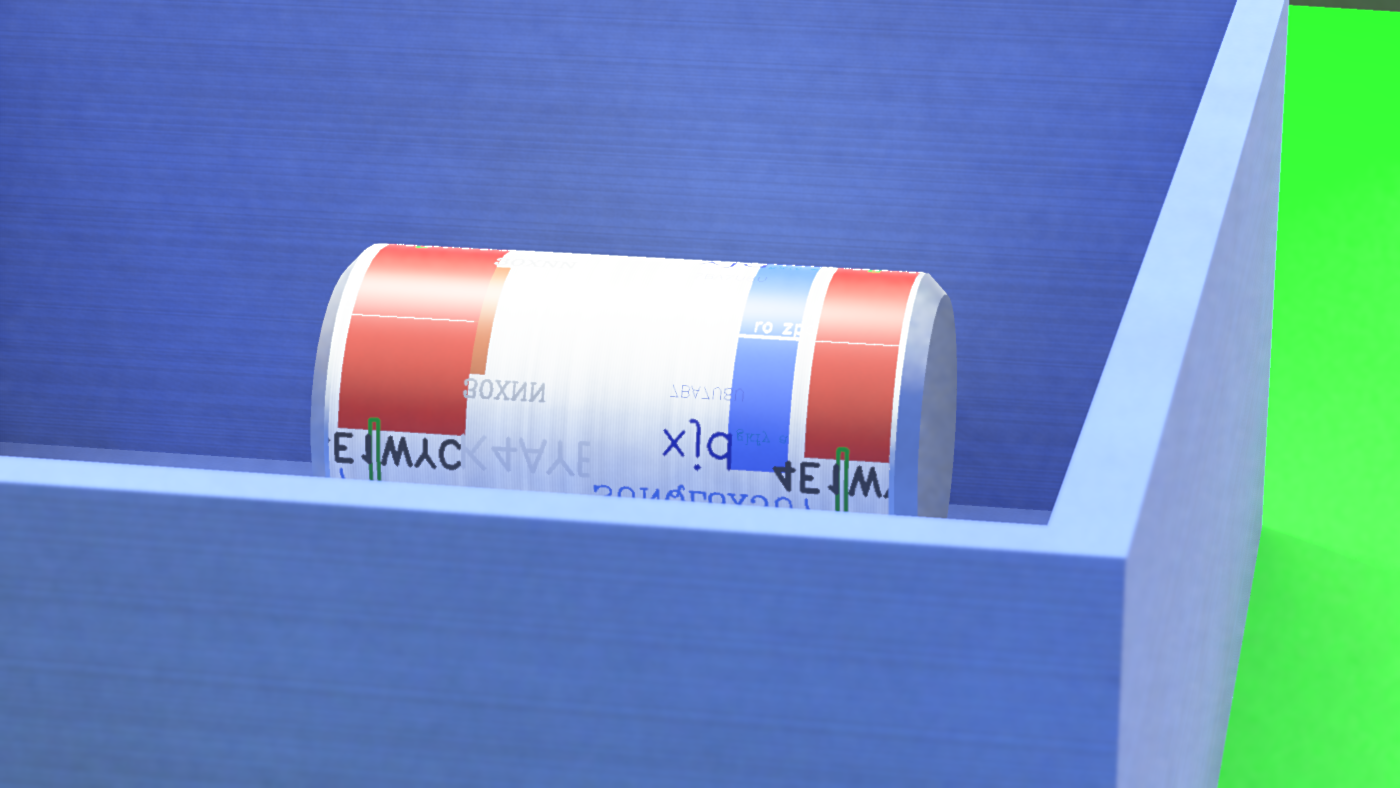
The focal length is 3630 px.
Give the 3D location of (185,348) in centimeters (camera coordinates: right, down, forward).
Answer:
(-11.7, -1.0, 82.2)

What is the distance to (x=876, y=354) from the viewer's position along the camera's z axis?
0.70 m

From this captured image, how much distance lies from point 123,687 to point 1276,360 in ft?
1.84

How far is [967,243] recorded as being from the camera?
780 millimetres

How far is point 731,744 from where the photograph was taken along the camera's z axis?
39.7cm

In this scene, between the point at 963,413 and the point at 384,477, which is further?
the point at 963,413

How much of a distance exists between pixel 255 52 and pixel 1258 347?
0.773ft

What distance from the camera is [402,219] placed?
804mm

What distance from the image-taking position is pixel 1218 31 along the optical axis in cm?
75.7

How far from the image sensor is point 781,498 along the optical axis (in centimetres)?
70.2

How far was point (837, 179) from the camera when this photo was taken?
2.565 ft

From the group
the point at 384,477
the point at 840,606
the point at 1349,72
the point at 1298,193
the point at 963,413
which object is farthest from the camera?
the point at 1349,72

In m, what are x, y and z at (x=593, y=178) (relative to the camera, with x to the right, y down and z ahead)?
(-0.023, -0.047, 0.793)

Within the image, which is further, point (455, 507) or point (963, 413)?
point (963, 413)

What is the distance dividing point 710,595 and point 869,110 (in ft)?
1.29

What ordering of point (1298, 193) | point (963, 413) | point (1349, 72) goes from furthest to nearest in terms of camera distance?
point (1349, 72)
point (1298, 193)
point (963, 413)

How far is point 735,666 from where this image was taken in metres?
0.40

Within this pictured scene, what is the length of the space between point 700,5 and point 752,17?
1.2 centimetres

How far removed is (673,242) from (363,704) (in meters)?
0.40

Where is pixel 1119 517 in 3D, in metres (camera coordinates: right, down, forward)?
(0.046, 0.014, 0.396)

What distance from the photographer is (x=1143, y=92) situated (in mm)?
764
